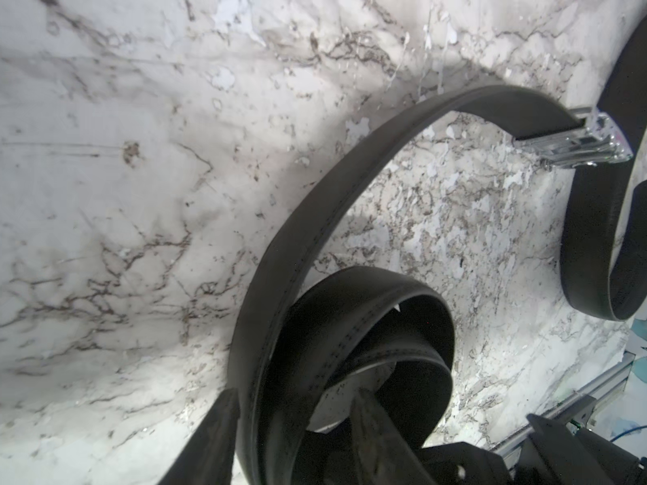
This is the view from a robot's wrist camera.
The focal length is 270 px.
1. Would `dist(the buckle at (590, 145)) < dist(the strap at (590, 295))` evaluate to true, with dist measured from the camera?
Yes
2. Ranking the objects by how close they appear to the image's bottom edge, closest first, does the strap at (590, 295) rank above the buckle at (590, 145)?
Yes
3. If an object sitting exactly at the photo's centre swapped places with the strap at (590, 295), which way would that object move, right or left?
Right
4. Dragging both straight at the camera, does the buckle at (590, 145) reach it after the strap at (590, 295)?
No
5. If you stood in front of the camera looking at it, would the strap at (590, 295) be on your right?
No
